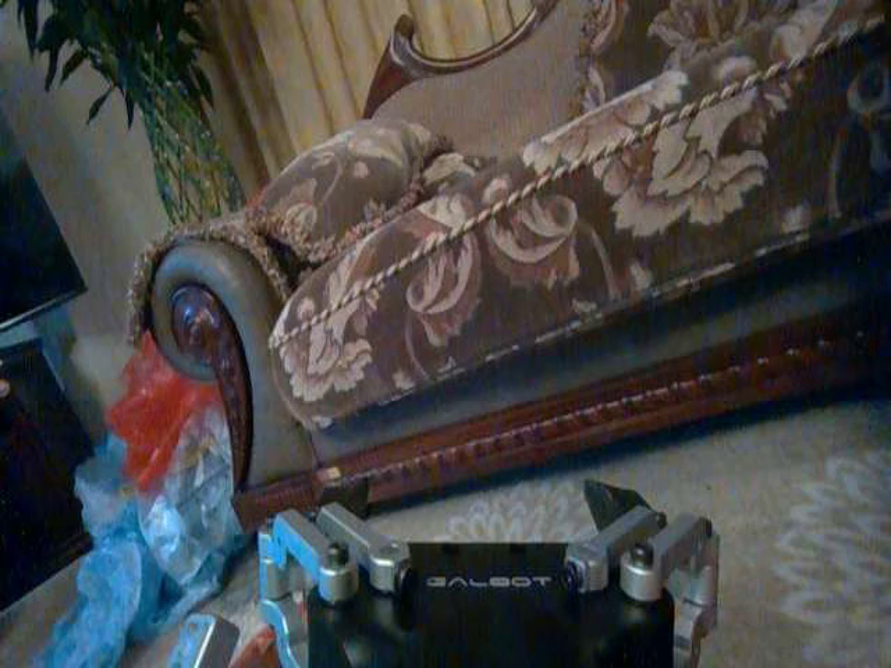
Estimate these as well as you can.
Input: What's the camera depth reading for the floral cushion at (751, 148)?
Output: 0.559 m
